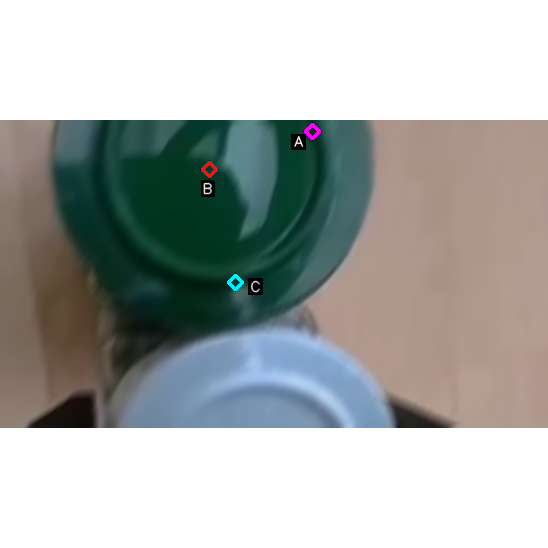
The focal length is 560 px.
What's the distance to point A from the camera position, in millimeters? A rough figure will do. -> around 82 mm
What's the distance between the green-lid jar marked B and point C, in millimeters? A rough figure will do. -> around 16 mm
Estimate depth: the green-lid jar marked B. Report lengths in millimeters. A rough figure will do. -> around 78 mm
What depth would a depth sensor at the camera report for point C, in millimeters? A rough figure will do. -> around 81 mm
